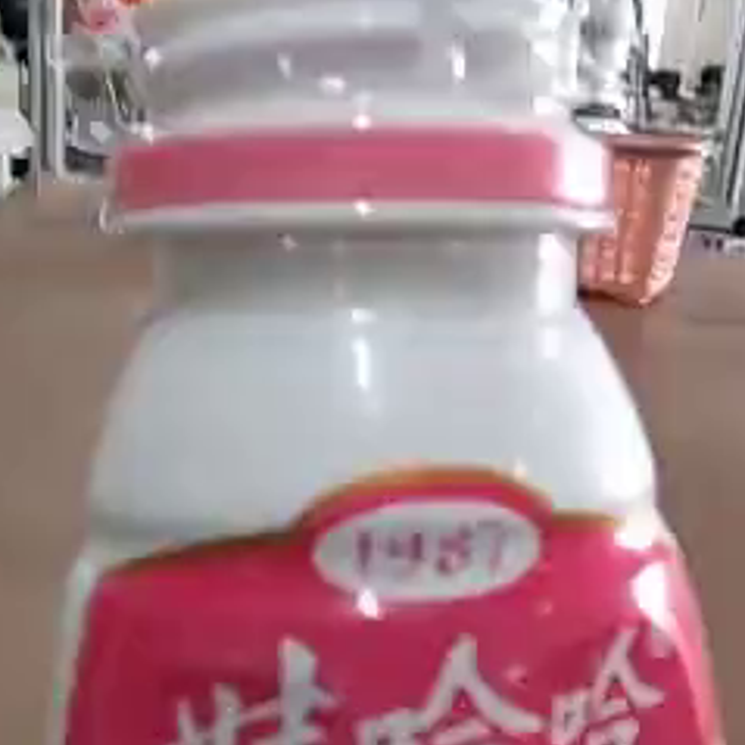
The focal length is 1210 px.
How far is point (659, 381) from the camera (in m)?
1.002
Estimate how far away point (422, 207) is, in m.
0.080
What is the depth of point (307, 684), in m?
0.074
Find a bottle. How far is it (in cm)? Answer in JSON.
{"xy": [394, 699], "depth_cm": 7.4}
